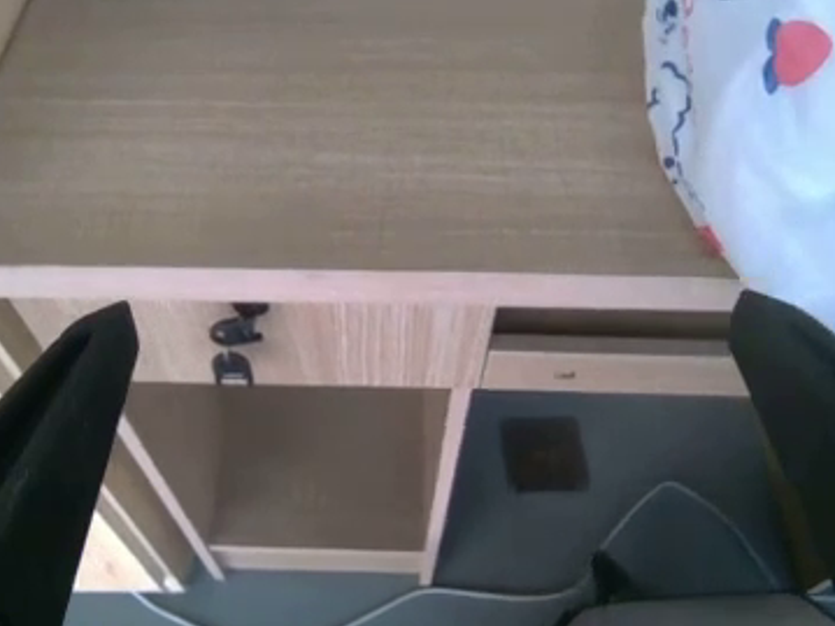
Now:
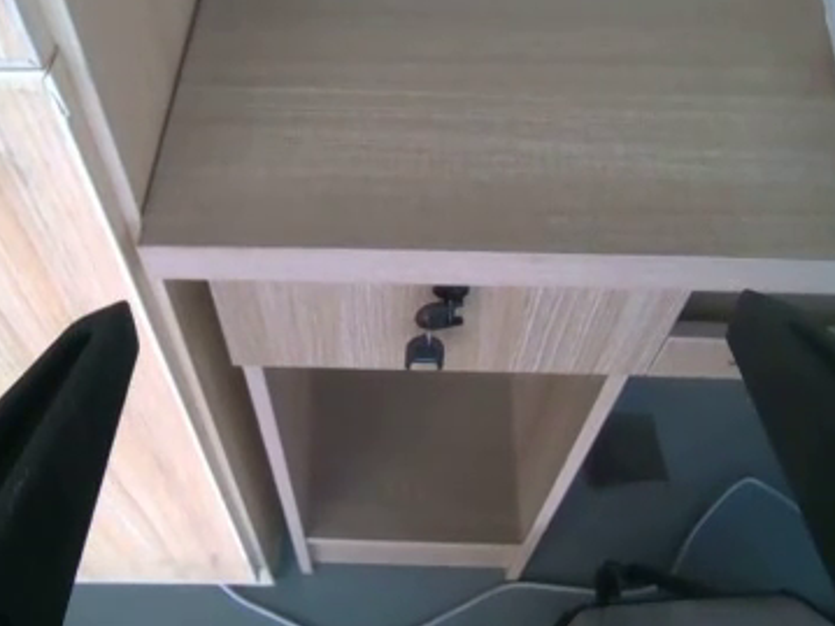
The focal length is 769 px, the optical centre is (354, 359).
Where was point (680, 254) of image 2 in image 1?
[461, 270]
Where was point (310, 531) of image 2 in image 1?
[212, 539]
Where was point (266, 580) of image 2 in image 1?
[174, 587]
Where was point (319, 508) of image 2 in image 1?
[224, 516]
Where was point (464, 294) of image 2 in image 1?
[263, 310]
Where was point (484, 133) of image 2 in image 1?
[284, 146]
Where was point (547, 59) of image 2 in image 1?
[363, 69]
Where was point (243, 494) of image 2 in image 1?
[120, 505]
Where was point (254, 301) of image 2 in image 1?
[59, 317]
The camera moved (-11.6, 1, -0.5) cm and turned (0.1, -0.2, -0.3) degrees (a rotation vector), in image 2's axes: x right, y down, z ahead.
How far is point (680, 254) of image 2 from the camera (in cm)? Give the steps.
Match in image 1: (461, 270)
Lens distortion: small
With the camera's turn undone = (461, 270) rotated by (-0.1, 0.2, 0.3) degrees = (464, 272)
Disparity in x = 464 - 680 = -216 px
Pixels from centre = 464 - 354 = 110 px
Depth = (focal length * move right - pixels from centre * move ahead) / disparity = (769 * (-11.6) - 110 * (-0.5)) / (-216) = (-8920.4 - (-55)) / (-216) = -8865.4 / (-216) = 41.0 cm
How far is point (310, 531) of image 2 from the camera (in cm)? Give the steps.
Match in image 1: (212, 539)
Lens distortion: small
With the camera's turn undone = (212, 539) rotated by (-0.1, 0.2, 0.3) degrees = (214, 540)
Disparity in x = 214 - 310 = -96 px
Pixels from centre = 214 - 354 = -140 px
Depth = (focal length * move right - pixels from centre * move ahead) / disparity = (769 * (-11.6) - (-140) * (-0.5)) / (-96) = (-8920.4 - 70) / (-96) = -8990.4 / (-96) = 93.6 cm
